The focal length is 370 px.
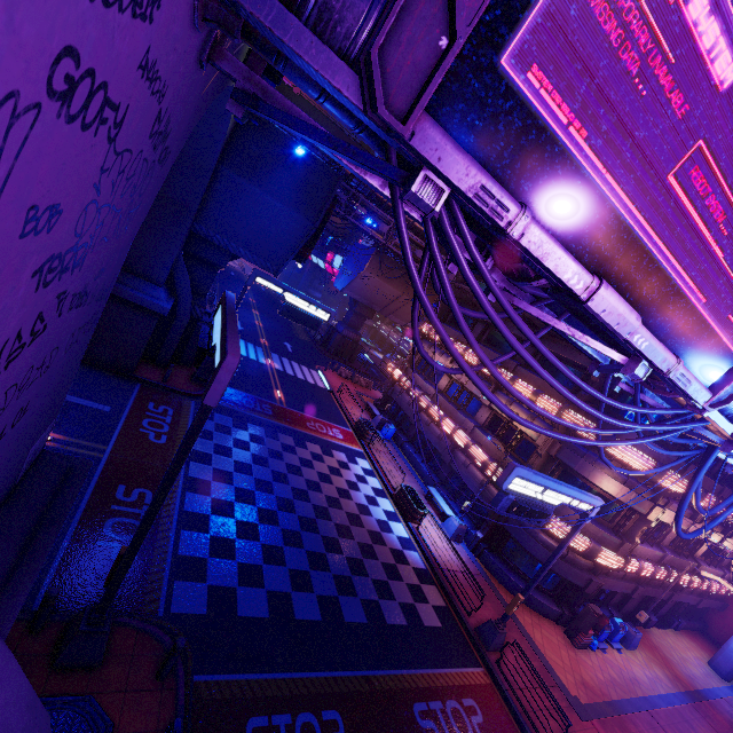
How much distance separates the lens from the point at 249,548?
1263 cm

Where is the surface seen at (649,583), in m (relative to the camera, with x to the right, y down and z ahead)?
(16.76, 12.83, 21.67)

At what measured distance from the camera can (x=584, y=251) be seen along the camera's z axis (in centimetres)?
390

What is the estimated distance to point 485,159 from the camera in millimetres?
3160

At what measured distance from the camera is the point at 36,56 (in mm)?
1507

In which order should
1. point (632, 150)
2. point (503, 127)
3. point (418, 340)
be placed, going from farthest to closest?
1. point (418, 340)
2. point (632, 150)
3. point (503, 127)

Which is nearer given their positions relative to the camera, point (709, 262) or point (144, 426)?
point (709, 262)

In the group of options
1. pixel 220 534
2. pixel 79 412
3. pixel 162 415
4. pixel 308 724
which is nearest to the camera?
pixel 308 724

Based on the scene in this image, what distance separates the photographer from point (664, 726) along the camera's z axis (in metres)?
15.8

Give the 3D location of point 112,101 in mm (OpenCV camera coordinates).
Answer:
(-1687, -1763, 2438)

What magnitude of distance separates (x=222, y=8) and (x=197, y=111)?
9.37 feet

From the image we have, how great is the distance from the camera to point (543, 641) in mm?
16484

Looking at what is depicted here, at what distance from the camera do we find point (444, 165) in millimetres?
2969

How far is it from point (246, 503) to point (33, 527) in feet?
31.8

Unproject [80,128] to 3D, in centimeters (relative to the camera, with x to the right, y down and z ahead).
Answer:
(-169, -141, 217)

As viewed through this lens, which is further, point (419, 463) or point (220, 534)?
point (419, 463)

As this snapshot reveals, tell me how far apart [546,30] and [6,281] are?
407 cm

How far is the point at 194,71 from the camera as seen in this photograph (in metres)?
4.24

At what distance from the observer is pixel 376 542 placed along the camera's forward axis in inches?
661

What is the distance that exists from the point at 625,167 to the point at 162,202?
702 inches

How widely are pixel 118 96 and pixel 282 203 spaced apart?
53.3 ft

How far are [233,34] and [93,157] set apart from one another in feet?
6.80
